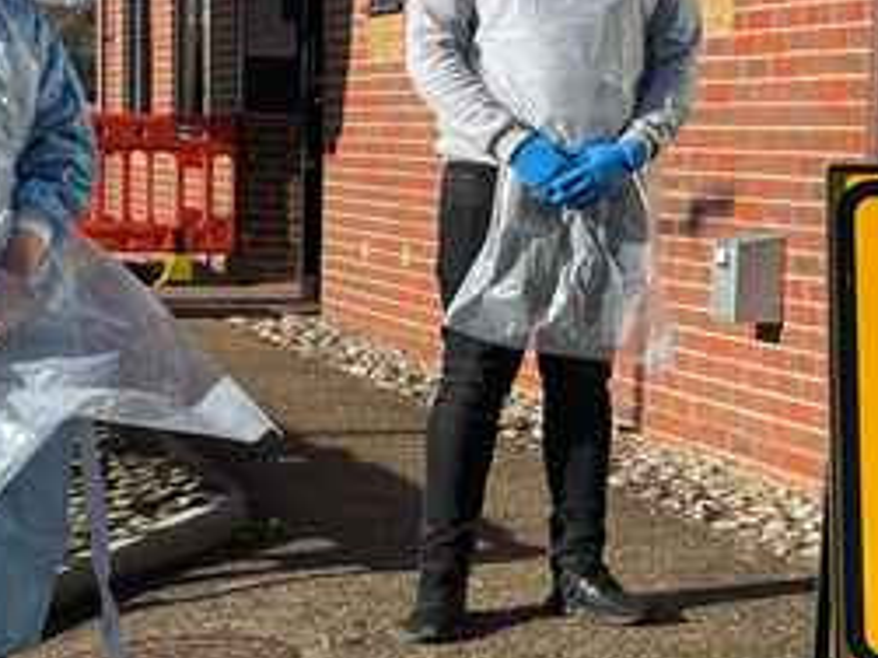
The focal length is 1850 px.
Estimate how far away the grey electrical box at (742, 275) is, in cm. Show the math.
Opposite edges: (749, 232), (749, 328)
Real span ~ 34.0 cm
Span in the image = 328 - 232 = 96 px
Depth = focal length * real span / span in the image = 1850 * 34.0 / 96 = 655.2 cm
